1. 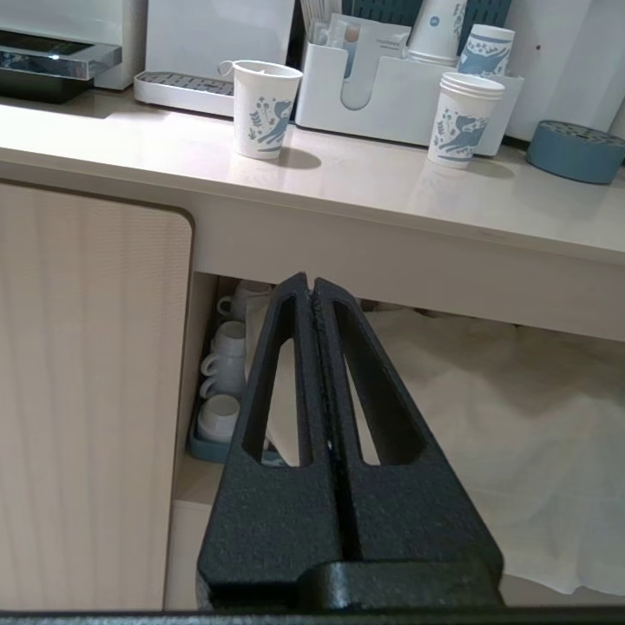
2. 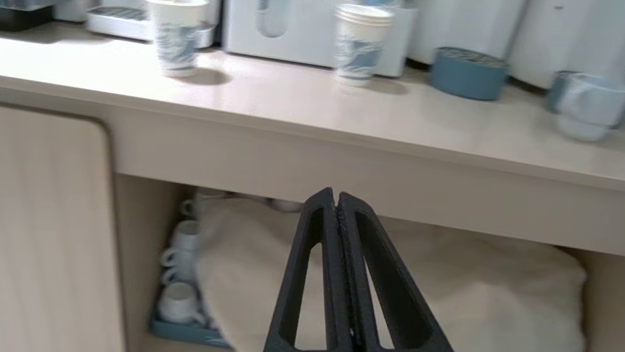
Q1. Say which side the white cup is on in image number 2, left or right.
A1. left

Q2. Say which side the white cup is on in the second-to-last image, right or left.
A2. right

